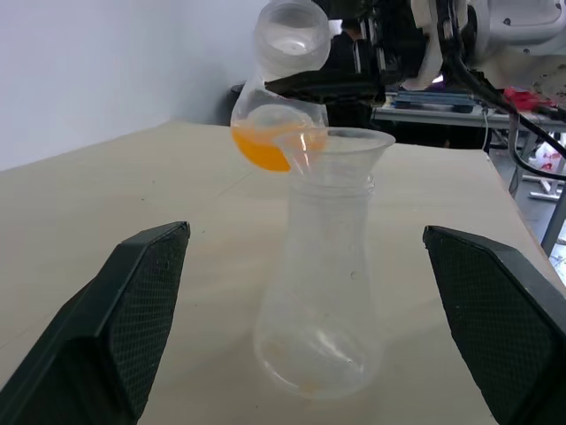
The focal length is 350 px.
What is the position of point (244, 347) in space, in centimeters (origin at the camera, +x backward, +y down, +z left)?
(-24.0, 9.2, 2.5)

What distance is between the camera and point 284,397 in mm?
211

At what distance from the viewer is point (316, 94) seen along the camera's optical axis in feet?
0.748

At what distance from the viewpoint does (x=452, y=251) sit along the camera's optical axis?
8.8cm

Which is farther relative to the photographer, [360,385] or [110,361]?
[360,385]

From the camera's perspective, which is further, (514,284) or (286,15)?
(286,15)

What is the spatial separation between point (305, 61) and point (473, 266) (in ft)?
0.608

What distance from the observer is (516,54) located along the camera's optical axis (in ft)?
0.784

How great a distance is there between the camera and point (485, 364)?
0.074m

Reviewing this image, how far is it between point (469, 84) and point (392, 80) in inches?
2.35

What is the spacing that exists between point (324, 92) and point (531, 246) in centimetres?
31.9

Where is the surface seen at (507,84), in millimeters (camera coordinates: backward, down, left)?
(-260, -99, -173)

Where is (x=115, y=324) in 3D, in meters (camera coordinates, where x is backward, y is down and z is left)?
(-0.059, 0.019, 0.028)

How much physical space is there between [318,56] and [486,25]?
0.378 feet

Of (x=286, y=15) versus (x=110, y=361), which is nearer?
(x=110, y=361)

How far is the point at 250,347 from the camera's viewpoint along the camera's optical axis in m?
0.241

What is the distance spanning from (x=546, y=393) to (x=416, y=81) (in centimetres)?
21.2

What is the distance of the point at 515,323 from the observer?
0.064m

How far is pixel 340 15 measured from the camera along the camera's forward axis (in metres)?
0.227

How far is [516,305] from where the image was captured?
0.064m
